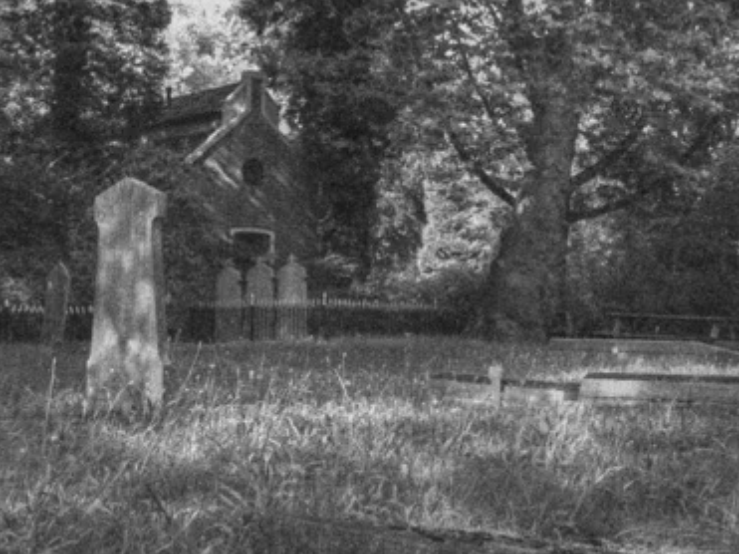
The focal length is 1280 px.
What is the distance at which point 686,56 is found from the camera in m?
20.2

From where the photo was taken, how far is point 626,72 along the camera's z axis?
1954 cm

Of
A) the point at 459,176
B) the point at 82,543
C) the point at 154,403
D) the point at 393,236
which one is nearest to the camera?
the point at 82,543

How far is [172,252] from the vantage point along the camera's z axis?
27.1 m

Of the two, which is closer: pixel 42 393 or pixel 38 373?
pixel 42 393

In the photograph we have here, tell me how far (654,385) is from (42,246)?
2069 centimetres

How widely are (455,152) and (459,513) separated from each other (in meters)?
22.3

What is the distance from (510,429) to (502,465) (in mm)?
1289

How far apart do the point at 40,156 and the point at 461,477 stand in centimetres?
2711

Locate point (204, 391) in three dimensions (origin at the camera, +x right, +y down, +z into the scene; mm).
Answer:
(-1222, 846, 9487)

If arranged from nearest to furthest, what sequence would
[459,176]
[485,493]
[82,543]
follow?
[82,543] < [485,493] < [459,176]

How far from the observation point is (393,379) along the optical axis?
11.1 m

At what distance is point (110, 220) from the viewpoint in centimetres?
981

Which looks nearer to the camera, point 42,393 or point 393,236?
point 42,393

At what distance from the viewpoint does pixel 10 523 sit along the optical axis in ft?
16.0

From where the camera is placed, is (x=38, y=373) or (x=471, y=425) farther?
(x=38, y=373)

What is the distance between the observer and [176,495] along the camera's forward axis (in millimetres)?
5600

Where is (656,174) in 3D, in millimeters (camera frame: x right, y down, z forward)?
(5729, -2052, 25705)

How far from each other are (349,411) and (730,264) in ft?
72.9

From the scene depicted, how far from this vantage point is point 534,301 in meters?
23.2

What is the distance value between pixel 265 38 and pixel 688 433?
91.6 feet

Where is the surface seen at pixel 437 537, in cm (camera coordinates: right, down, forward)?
(22, 84, 420)

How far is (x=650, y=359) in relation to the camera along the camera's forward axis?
17.2 meters
